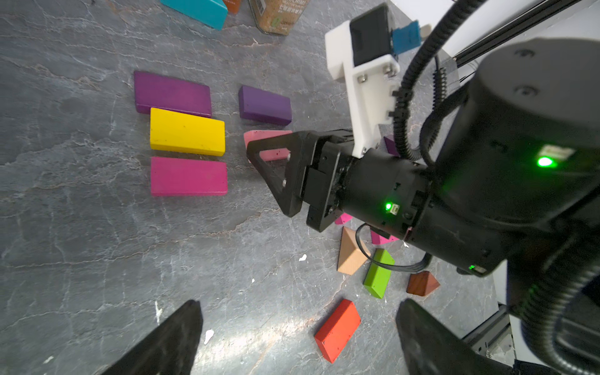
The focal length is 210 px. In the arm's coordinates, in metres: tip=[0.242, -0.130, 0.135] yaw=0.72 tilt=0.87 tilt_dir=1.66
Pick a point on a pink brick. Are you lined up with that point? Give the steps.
Pink brick: pixel (178, 176)
Where the gripper would land if lowered vertically: (220, 270)
Error right in the picture ≈ -0.044 m
Error up in the picture ≈ 0.077 m
Picture right, in the arm's axes = (cos(yaw), sin(yaw)) = (cos(0.72), sin(0.72)) = (0.752, 0.659)
Picture up, in the arm's axes = (-sin(yaw), cos(yaw)) = (-0.659, 0.752)
Move = error right × picture right + error up × picture up = -0.044 × (0.752, 0.659) + 0.077 × (-0.659, 0.752) = (-0.084, 0.029) m
Goal = tip + move = (0.242, -0.130) + (-0.084, 0.029) = (0.158, -0.101) m
Length of the move = √((-0.084)² + 0.029²) = 0.089 m
Lined up (within 0.02 m)? 0.089 ≥ 0.02, so no
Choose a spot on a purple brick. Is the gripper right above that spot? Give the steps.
Purple brick: pixel (263, 106)
Where the gripper would land if lowered vertically: (220, 270)
Error right in the picture ≈ 0.031 m
Error up in the picture ≈ 0.163 m
Picture right, in the arm's axes = (cos(yaw), sin(yaw)) = (cos(0.72), sin(0.72)) = (0.752, 0.659)
Picture up, in the arm's axes = (-sin(yaw), cos(yaw)) = (-0.659, 0.752)
Move = error right × picture right + error up × picture up = 0.031 × (0.752, 0.659) + 0.163 × (-0.659, 0.752) = (-0.084, 0.143) m
Goal = tip + move = (0.242, -0.130) + (-0.084, 0.143) = (0.158, 0.013) m
Length of the move = √((-0.084)² + 0.143²) = 0.166 m
Lined up (within 0.02 m)? 0.166 ≥ 0.02, so no
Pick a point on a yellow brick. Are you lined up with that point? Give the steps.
Yellow brick: pixel (180, 132)
Where the gripper would land if lowered vertically: (220, 270)
Error right in the picture ≈ -0.046 m
Error up in the picture ≈ 0.114 m
Picture right, in the arm's axes = (cos(yaw), sin(yaw)) = (cos(0.72), sin(0.72)) = (0.752, 0.659)
Picture up, in the arm's axes = (-sin(yaw), cos(yaw)) = (-0.659, 0.752)
Move = error right × picture right + error up × picture up = -0.046 × (0.752, 0.659) + 0.114 × (-0.659, 0.752) = (-0.110, 0.055) m
Goal = tip + move = (0.242, -0.130) + (-0.110, 0.055) = (0.132, -0.075) m
Length of the move = √((-0.110)² + 0.055²) = 0.123 m
Lined up (within 0.02 m)? 0.123 ≥ 0.02, so no
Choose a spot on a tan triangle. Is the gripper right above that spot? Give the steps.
Tan triangle: pixel (353, 258)
Where the gripper would land if lowered vertically: (220, 270)
Error right in the picture ≈ 0.159 m
Error up in the picture ≈ 0.003 m
Picture right, in the arm's axes = (cos(yaw), sin(yaw)) = (cos(0.72), sin(0.72)) = (0.752, 0.659)
Picture up, in the arm's axes = (-sin(yaw), cos(yaw)) = (-0.659, 0.752)
Move = error right × picture right + error up × picture up = 0.159 × (0.752, 0.659) + 0.003 × (-0.659, 0.752) = (0.118, 0.107) m
Goal = tip + move = (0.242, -0.130) + (0.118, 0.107) = (0.360, -0.023) m
Length of the move = √(0.118² + 0.107²) = 0.159 m
Lined up (within 0.02 m)? 0.159 ≥ 0.02, so no
